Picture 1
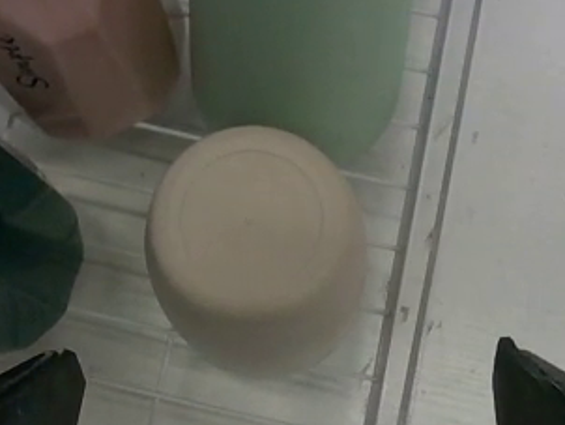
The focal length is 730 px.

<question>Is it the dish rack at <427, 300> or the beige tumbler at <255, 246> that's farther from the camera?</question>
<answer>The dish rack</answer>
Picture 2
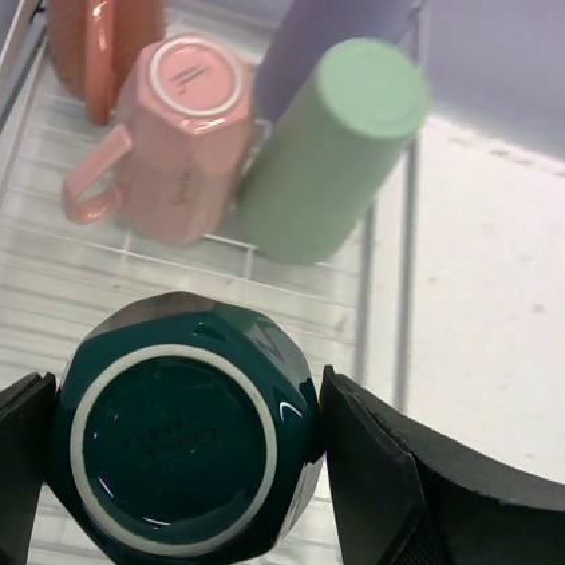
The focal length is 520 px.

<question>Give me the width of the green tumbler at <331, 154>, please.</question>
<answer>6.7 centimetres</answer>
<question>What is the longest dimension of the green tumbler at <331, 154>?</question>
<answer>14.5 centimetres</answer>
